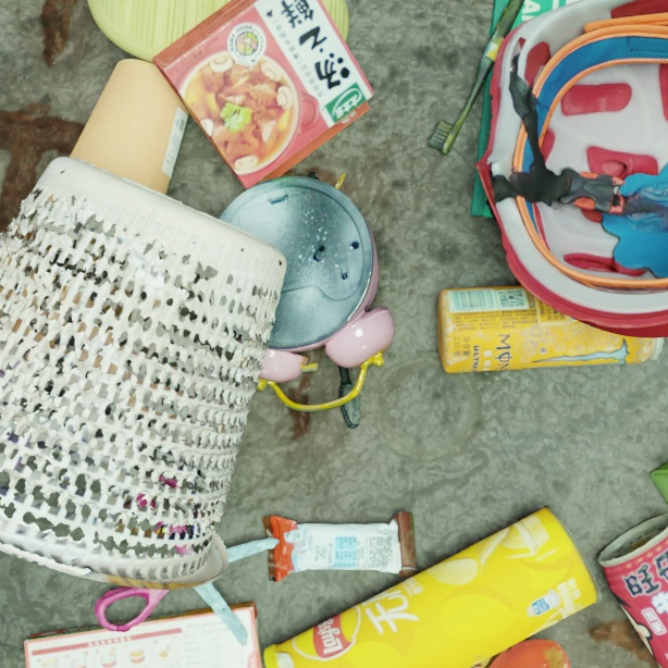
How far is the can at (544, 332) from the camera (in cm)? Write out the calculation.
Edge pixels: (438, 350), (663, 339)
Physical span across the line of sight ≈ 15.4 cm
Span in pixels = √((663 - 438)² + (350 - 339)²) = 225 px
Focal length ≈ 1000 px
Distance = focal length · physical span / span in pixels = 1000 · 15.4 / 225 = 68.4 cm
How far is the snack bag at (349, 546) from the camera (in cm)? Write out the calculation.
Edge pixels: (268, 552), (414, 545)
Physical span across the line of sight ≈ 10.0 cm
Span in pixels = √((414 - 268)² + (552 - 545)²) = 146 px
Distance = focal length · physical span / span in pixels = 1000 · 10.0 / 146 = 68.5 cm
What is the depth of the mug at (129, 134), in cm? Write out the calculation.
Edge pixels: (153, 64), (108, 173)
Physical span across the line of sight ≈ 8.3 cm
Span in pixels = √((153 - 108)² + (173 - 64)²) = 118 px
Distance = focal length · physical span / span in pixels = 1000 · 8.3 / 118 = 70.3 cm
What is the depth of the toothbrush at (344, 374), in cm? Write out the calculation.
Edge pixels: (316, 173), (350, 428)
Physical span across the line of sight ≈ 18.3 cm
Span in pixels = √((350 - 316)² + (428 - 173)²) = 257 px
Distance = focal length · physical span / span in pixels = 1000 · 18.3 / 257 = 71.2 cm
